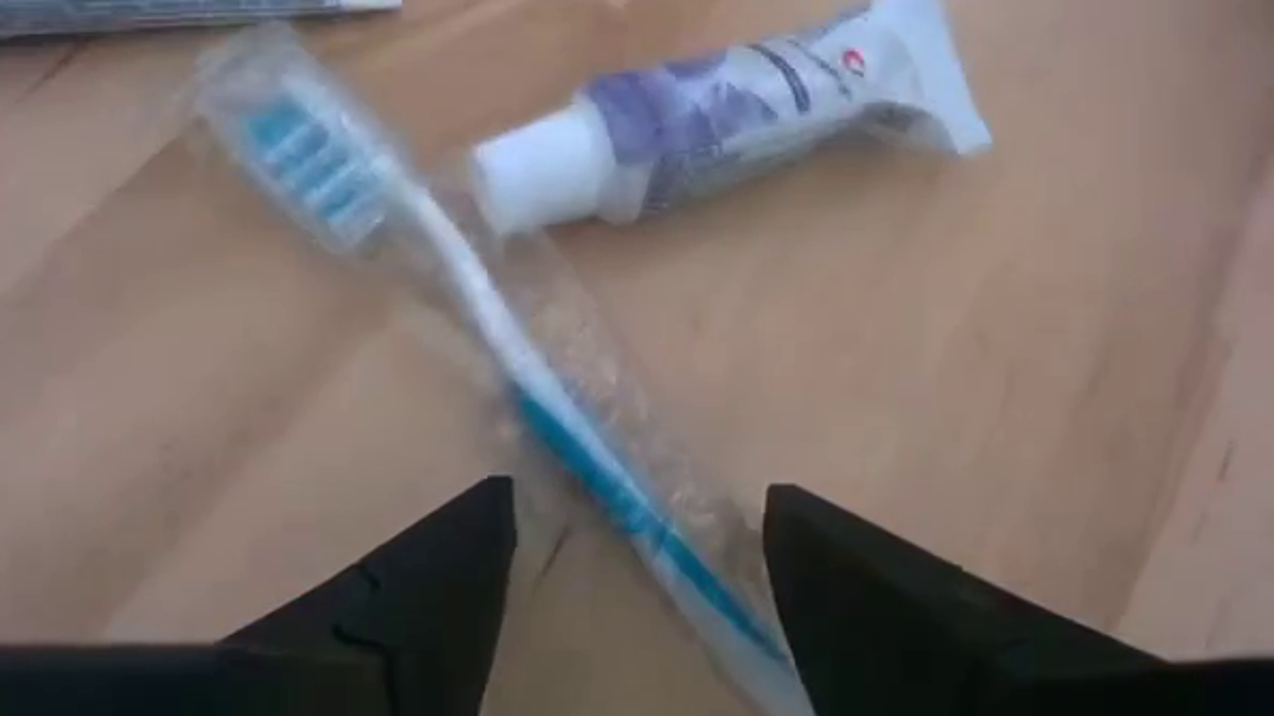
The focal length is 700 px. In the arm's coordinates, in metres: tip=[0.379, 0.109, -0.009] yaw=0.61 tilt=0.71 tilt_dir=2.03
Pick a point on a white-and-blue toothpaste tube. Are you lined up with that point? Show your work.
White-and-blue toothpaste tube: at (729, 125)
Where the gripper would land if lowered vertically: (651, 508)
Offset right in the image ≈ 0.011 m
Offset up in the image ≈ 0.063 m
Image right, in the arm's axes = (cos(yaw), sin(yaw)) = (cos(0.61), sin(0.61)) = (0.820, 0.573)
Image up, in the arm's axes = (-sin(yaw), cos(yaw)) = (-0.573, 0.820)
Move = offset right × image right + offset up × image up = 0.011 × (0.820, 0.573) + 0.063 × (-0.573, 0.820) = (-0.027, 0.058) m
New position = tip + move = (0.379, 0.109) + (-0.027, 0.058) = (0.352, 0.167) m
Length of the move = √((-0.027)² + 0.058²) = 0.064 m
Lined up (within 0.02 m)? 0.064 ≥ 0.02, so no
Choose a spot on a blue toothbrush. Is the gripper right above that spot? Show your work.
Blue toothbrush: at (467, 272)
Where the gripper would land if lowered vertically: (651, 508)
Offset right in the image ≈ -0.031 m
Offset up in the image ≈ 0.039 m
Image right, in the arm's axes = (cos(yaw), sin(yaw)) = (cos(0.61), sin(0.61)) = (0.820, 0.573)
Image up, in the arm's axes = (-sin(yaw), cos(yaw)) = (-0.573, 0.820)
Move = offset right × image right + offset up × image up = -0.031 × (0.820, 0.573) + 0.039 × (-0.573, 0.820) = (-0.048, 0.014) m
New position = tip + move = (0.379, 0.109) + (-0.048, 0.014) = (0.331, 0.123) m
Length of the move = √((-0.048)² + 0.014²) = 0.050 m
Lined up (within 0.02 m)? 0.050 ≥ 0.02, so no
